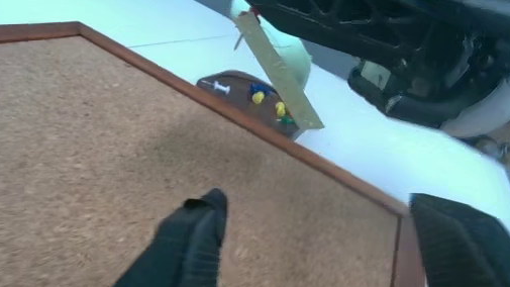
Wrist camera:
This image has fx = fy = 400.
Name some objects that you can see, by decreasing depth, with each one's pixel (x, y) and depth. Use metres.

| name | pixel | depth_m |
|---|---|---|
| brown tray | [239, 82] | 0.353 |
| masking tape strip | [280, 76] | 0.158 |

